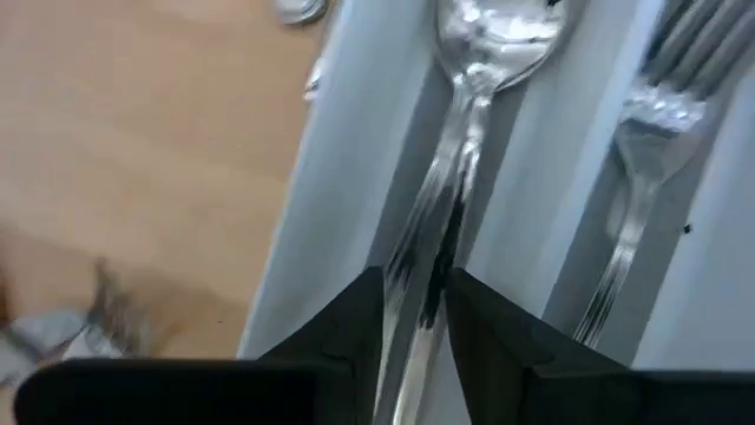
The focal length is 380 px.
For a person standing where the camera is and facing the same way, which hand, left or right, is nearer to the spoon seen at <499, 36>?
right

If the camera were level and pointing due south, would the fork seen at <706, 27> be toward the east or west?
west

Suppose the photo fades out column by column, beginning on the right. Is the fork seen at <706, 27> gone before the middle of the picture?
yes

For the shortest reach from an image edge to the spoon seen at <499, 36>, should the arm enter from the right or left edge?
right

